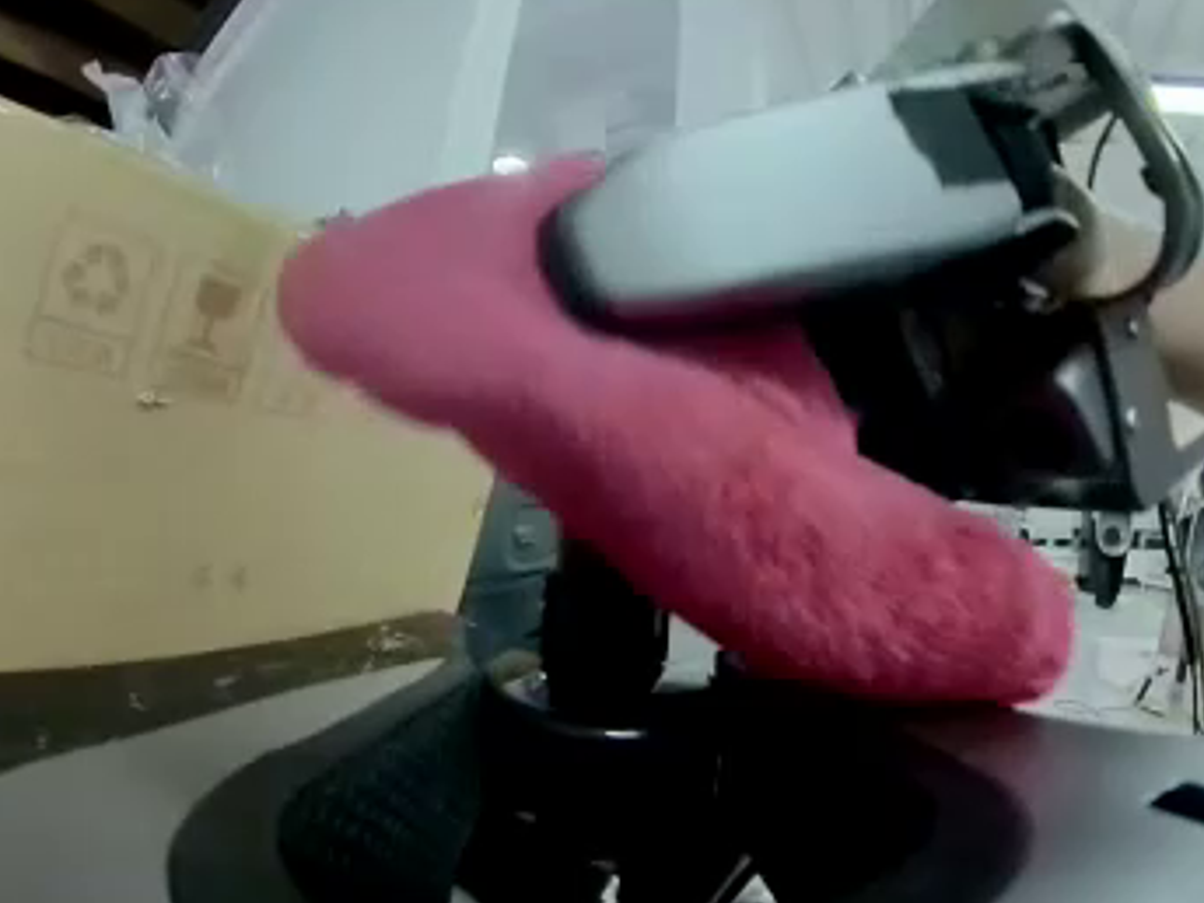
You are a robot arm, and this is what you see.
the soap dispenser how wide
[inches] 0.7
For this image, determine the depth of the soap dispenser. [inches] 2.7
